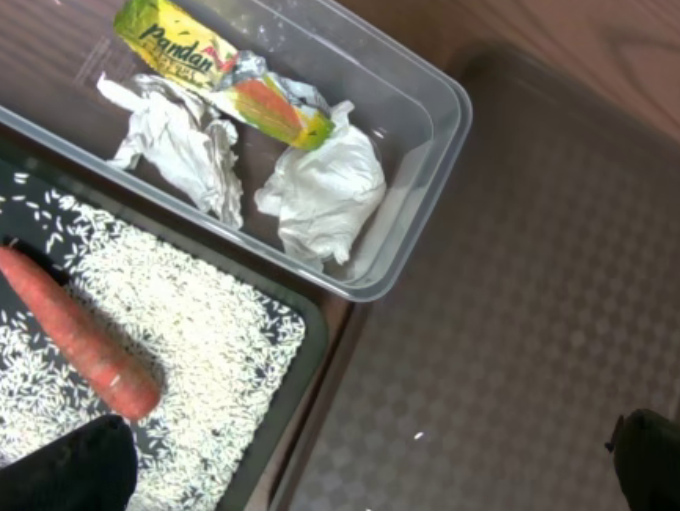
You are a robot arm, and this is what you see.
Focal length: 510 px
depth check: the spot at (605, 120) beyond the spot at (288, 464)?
Yes.
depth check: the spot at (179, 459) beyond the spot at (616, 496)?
No.
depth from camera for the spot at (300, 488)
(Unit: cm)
About 33.9 cm.
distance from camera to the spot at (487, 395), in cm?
About 36.9 cm.
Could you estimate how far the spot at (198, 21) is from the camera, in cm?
About 33.4 cm.
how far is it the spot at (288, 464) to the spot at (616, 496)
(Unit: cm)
About 26.1 cm.
